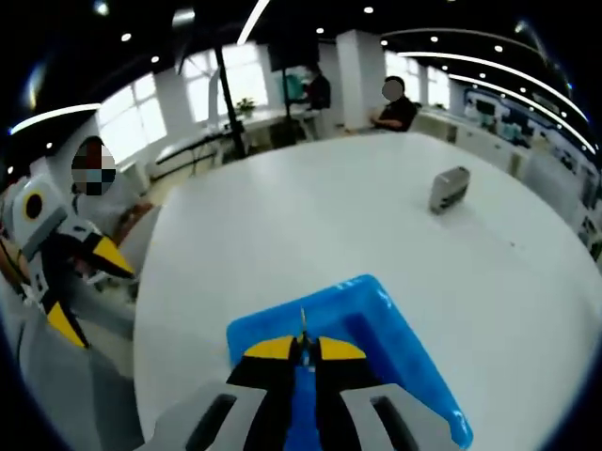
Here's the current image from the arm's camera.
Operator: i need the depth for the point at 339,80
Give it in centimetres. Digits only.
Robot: 298.6
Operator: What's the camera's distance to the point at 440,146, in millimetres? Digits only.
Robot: 620
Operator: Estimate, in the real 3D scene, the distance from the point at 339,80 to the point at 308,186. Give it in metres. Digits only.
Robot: 4.083
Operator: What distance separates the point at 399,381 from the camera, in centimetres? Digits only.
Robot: 12.0
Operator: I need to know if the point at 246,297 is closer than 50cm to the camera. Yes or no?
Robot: yes
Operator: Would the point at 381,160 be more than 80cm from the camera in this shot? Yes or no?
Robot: no
